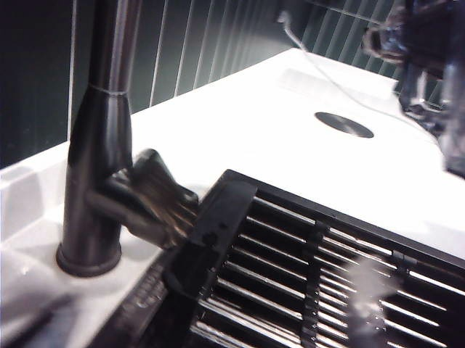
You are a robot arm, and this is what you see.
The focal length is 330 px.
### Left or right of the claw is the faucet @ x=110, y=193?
left

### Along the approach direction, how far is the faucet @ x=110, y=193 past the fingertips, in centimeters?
11.8 cm

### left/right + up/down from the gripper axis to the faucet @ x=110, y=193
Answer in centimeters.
left 7.6 cm, then down 3.7 cm

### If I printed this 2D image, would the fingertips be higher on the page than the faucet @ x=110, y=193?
no

